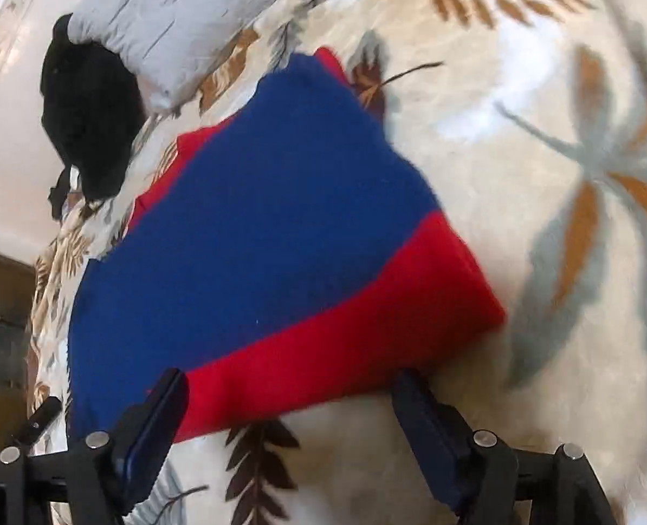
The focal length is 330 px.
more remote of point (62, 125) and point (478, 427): point (62, 125)
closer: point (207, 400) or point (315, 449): point (315, 449)
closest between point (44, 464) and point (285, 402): point (44, 464)
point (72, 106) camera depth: 48.8 cm
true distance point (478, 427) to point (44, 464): 12.9 cm
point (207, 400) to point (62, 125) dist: 71.6 cm
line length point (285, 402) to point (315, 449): 2.5 cm
